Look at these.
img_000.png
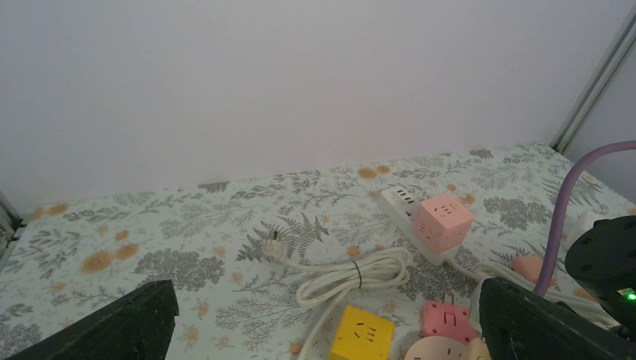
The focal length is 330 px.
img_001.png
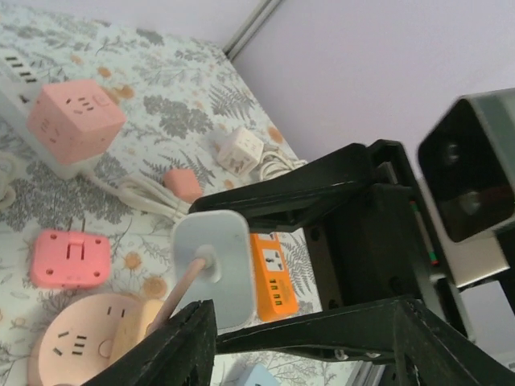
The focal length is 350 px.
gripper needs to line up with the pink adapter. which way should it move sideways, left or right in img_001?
left

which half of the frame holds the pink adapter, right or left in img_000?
right

